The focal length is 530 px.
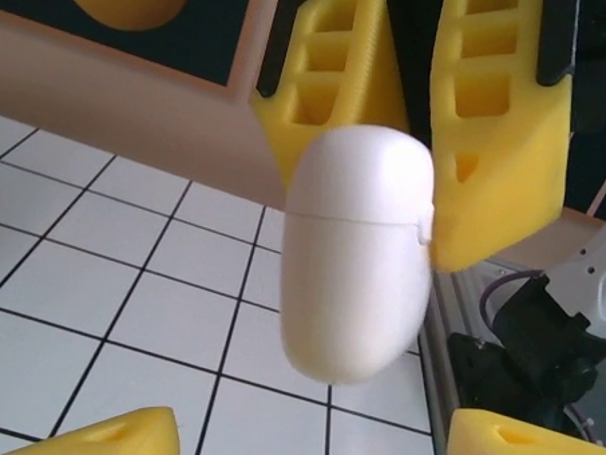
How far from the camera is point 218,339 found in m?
0.48

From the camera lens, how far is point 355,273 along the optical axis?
3.23 inches

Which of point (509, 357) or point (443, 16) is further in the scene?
point (509, 357)

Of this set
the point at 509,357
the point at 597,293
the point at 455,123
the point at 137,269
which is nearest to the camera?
the point at 455,123

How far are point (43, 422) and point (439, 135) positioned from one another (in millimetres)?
370

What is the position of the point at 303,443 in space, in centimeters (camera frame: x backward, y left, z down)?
(-42.0, 0.0, 17.4)

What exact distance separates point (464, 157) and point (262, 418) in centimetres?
37.7

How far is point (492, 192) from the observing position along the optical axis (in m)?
0.09

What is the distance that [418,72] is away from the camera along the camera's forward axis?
0.13 m

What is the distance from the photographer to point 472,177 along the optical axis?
93mm

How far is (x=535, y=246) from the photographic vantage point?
2.562ft

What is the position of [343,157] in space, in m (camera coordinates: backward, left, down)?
(-0.083, -0.006, -0.011)

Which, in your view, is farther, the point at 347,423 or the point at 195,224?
the point at 195,224

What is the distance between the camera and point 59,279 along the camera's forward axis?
476mm

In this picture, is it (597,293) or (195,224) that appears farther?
(195,224)

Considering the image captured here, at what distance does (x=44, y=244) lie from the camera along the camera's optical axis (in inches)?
19.87

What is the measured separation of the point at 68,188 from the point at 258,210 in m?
0.23

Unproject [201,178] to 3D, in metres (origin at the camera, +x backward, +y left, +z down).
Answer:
(-0.752, 0.144, -0.069)

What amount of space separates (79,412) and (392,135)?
1.221 feet

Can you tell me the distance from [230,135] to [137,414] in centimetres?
66.0

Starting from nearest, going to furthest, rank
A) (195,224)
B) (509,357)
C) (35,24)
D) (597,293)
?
1. (597,293)
2. (509,357)
3. (195,224)
4. (35,24)

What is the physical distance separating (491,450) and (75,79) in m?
0.73

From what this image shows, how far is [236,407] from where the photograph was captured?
42.7cm
